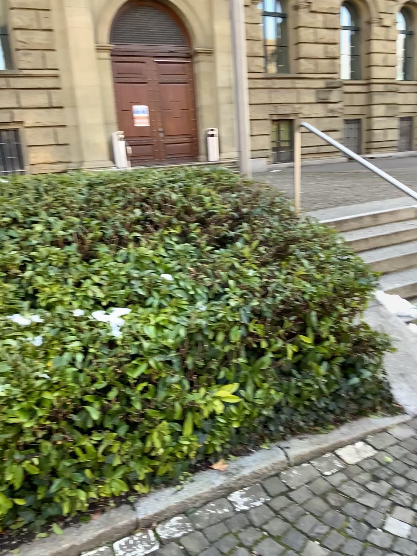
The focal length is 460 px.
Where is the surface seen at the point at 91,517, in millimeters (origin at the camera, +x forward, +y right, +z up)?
(2076, -525, -1106)

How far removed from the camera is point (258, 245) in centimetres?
290

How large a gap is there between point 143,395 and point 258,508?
29.8 inches

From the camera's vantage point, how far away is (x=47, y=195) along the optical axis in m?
2.97

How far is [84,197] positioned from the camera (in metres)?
3.03

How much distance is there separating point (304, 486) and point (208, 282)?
114 cm

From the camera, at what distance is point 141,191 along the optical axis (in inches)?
127

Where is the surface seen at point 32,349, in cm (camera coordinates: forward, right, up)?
(205, -78, -35)

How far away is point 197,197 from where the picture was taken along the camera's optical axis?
3.27 metres

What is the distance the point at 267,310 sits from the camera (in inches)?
96.8

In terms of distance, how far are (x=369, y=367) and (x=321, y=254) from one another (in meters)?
0.73

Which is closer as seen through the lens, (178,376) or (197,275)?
(178,376)

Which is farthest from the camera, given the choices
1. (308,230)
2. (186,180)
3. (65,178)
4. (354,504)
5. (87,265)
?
(186,180)

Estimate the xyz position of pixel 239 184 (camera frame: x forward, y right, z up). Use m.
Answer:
(3.62, 0.25, 0.69)

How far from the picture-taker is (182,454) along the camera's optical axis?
7.57ft

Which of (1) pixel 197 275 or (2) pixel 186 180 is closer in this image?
(1) pixel 197 275

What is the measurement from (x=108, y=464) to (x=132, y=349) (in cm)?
53

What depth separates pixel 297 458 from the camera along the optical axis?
2426 millimetres

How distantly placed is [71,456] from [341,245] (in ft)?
6.76

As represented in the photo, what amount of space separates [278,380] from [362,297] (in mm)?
692

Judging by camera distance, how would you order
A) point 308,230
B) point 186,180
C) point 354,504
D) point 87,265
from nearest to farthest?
point 354,504 < point 87,265 < point 308,230 < point 186,180

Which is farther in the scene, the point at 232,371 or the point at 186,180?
the point at 186,180

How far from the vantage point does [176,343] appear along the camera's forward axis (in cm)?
226
